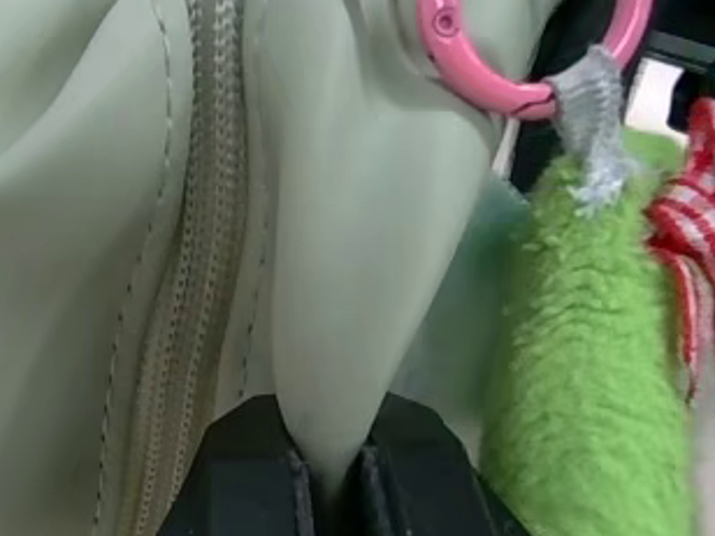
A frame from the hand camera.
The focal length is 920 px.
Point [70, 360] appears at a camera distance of 0.097 meters.
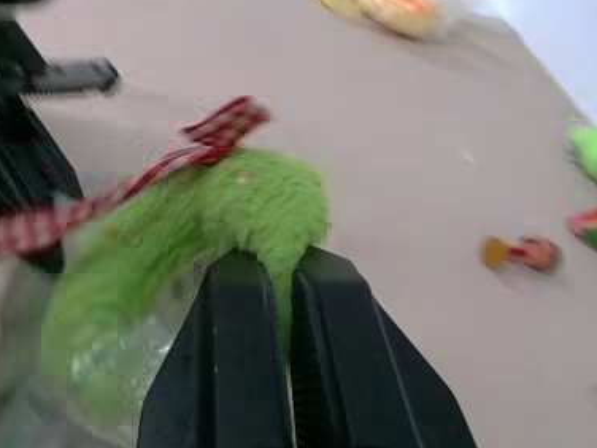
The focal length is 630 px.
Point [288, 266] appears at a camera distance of 0.089 meters.
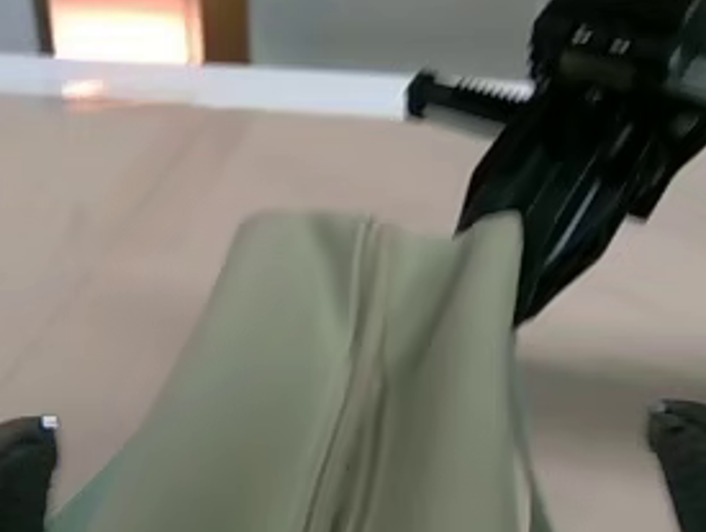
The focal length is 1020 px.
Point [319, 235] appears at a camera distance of 0.227 meters.
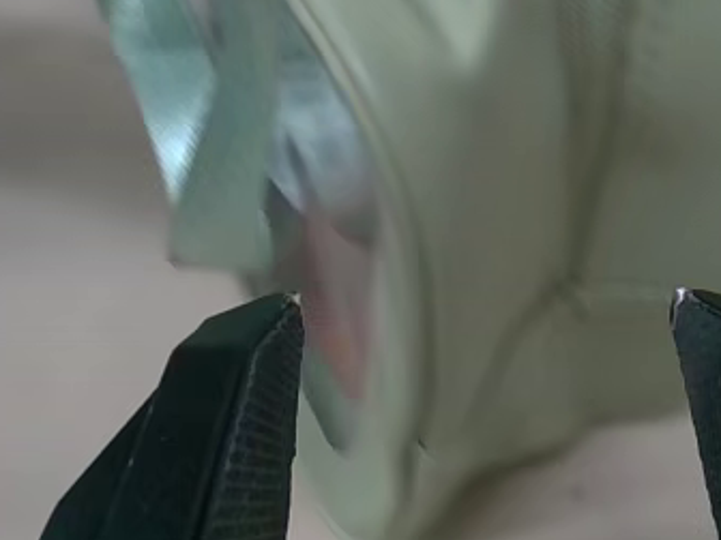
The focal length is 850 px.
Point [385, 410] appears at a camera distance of 0.152 meters.
